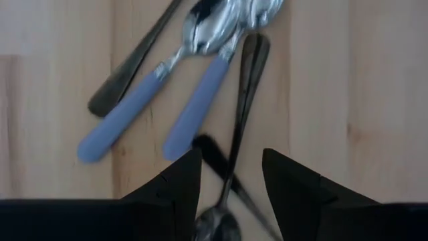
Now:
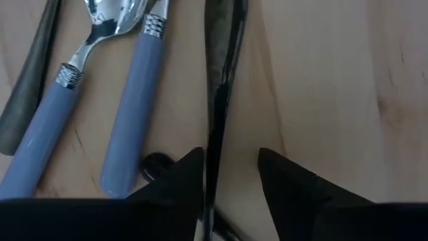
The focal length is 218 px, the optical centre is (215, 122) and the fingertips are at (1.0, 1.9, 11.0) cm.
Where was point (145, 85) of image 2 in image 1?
[211, 89]
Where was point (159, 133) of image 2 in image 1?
[210, 121]
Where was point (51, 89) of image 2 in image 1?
[146, 77]
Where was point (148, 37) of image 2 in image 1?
[221, 60]
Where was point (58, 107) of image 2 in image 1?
[149, 90]
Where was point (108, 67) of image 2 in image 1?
[186, 72]
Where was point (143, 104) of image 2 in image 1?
[207, 101]
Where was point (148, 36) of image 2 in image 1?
[221, 60]
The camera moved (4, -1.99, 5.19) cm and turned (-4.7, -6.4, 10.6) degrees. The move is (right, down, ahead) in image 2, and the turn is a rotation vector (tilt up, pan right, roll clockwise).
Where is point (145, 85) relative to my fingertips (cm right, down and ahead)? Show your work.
Same point in image 1: (211, 89)
Lens distortion: small
With the camera's turn undone = (211, 89) rotated by (4.7, 6.4, -10.6) degrees = (228, 69)
Disparity in x = 228 - 145 = 83 px
Pixels from centre = 228 - 215 = 13 px
Depth = (focal length * move right - pixels from centre * move ahead) / disparity = (218 * 4 - 13 * 5.19) / 83 = (872 - 67.47) / 83 = 804.53 / 83 = 9.7 cm
Right of the camera = (x - centre x) * depth / focal length = (145 - 215) * 9.7 / 218 = -3.1 cm
Down from the camera = (y - centre y) * depth / focal length = (85 - 122) * 9.7 / 218 = -1.6 cm
Offset = (right, down, depth) - fingertips = (-3.1, -1.6, 9.7) - (1.0, 1.9, 11.0) = (-4.1, -3.5, -1.3) cm
Between the fingers? no
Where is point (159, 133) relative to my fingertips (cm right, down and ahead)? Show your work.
Same point in image 1: (210, 121)
Lens distortion: small
With the camera's turn undone = (210, 121) rotated by (4.7, 6.4, -10.6) degrees = (233, 102)
Disparity in x = 233 - 159 = 74 px
Pixels from centre = 233 - 215 = 18 px
Depth = (focal length * move right - pixels from centre * move ahead) / disparity = (218 * 4 - 18 * 5.19) / 74 = (872 - 93.42) / 74 = 778.58 / 74 = 10.5 cm
Right of the camera = (x - centre x) * depth / focal length = (159 - 215) * 10.5 / 218 = -2.7 cm
Down from the camera = (y - centre y) * depth / focal length = (133 - 122) * 10.5 / 218 = 0.5 cm
Offset = (right, down, depth) - fingertips = (-2.7, 0.5, 10.5) - (1.0, 1.9, 11.0) = (-3.7, -1.4, -0.5) cm
Between the fingers? maybe
